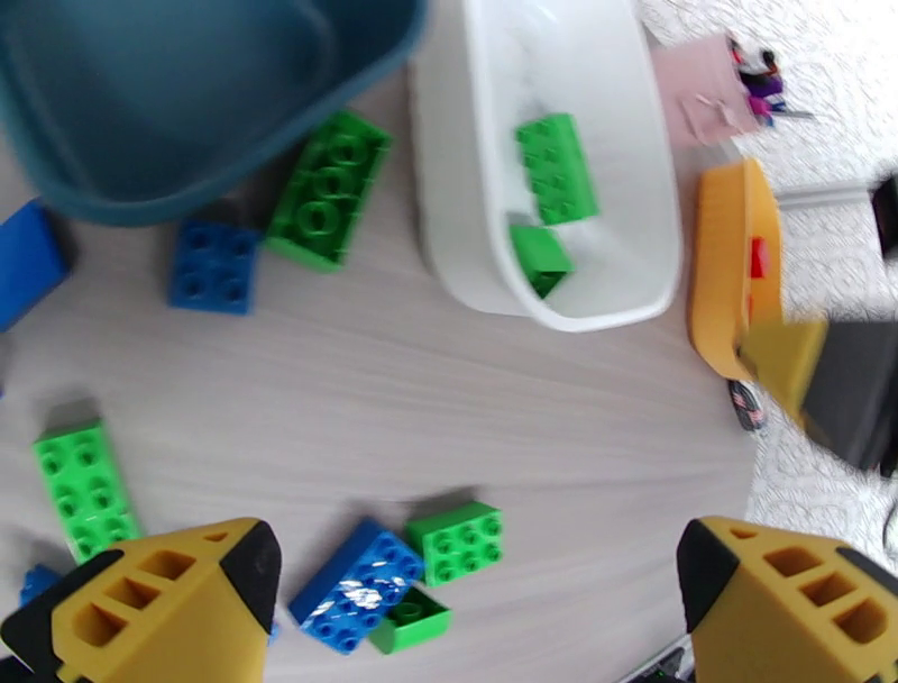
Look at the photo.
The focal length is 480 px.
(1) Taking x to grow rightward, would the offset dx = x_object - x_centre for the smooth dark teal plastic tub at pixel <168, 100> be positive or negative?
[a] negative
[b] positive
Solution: a
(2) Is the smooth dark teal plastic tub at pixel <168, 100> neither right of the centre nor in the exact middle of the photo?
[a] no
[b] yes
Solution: b
